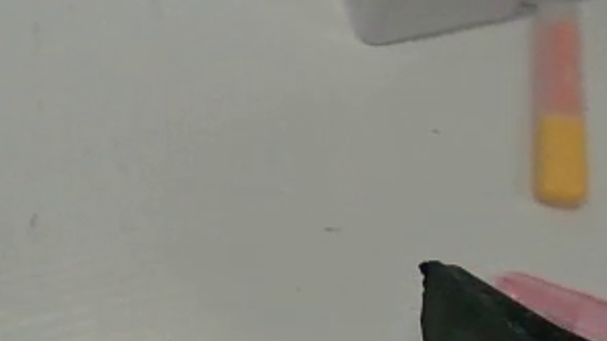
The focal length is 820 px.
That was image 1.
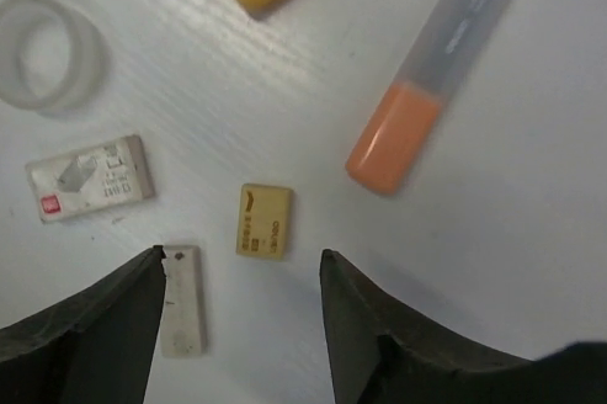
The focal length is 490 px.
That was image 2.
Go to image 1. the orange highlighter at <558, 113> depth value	16in.
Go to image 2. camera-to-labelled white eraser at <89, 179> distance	9in.
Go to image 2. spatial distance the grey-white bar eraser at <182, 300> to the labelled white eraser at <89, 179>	3in.
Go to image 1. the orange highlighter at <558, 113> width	1in.
